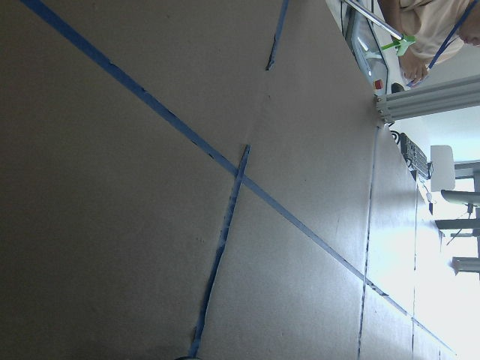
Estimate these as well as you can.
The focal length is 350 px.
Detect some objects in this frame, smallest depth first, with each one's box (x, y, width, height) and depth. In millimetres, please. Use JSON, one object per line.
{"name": "blue tape strip", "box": [20, 0, 217, 175], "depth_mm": 222}
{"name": "blue tape strip", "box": [266, 0, 23, 70], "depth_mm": 454}
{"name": "aluminum extrusion bar", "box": [376, 76, 104, 46], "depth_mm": 677}

